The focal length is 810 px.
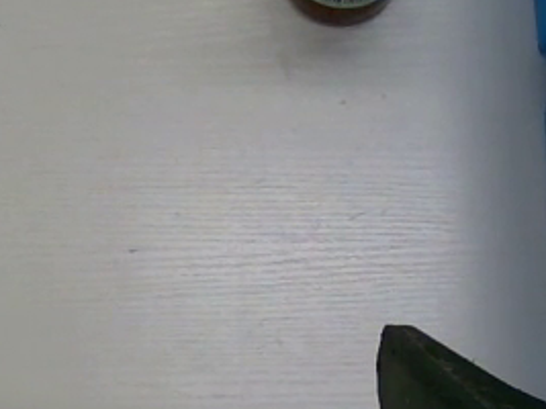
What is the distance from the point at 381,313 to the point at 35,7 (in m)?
0.220

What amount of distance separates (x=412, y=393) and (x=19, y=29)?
1.035ft

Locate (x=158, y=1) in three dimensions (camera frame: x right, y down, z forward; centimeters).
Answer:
(-5.6, -9.8, 39.0)

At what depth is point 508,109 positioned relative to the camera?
0.376 metres

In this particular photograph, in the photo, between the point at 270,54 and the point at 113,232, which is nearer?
the point at 113,232

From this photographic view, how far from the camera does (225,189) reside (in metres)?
0.361

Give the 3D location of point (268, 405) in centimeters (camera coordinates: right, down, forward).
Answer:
(-0.2, 8.4, 33.2)

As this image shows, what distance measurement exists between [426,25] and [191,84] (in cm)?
11.3

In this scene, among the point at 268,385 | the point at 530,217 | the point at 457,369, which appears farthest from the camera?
the point at 530,217

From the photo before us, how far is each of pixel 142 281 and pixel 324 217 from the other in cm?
8.4

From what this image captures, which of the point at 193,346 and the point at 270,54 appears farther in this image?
the point at 270,54

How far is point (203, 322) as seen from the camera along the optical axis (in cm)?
34.2

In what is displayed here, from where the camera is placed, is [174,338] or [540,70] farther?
[540,70]

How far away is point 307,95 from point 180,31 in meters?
0.068

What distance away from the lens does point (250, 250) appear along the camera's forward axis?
35.2 cm

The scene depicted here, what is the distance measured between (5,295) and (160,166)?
9.0 centimetres

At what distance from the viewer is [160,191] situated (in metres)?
0.360

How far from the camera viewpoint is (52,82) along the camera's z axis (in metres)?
0.375

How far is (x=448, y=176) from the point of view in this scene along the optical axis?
0.366 metres

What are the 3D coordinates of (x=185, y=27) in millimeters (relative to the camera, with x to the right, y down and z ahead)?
(-42, -84, 385)

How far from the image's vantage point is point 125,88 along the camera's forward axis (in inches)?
14.76

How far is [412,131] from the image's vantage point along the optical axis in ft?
1.220

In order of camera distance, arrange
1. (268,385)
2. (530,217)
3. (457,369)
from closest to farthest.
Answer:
(457,369)
(268,385)
(530,217)
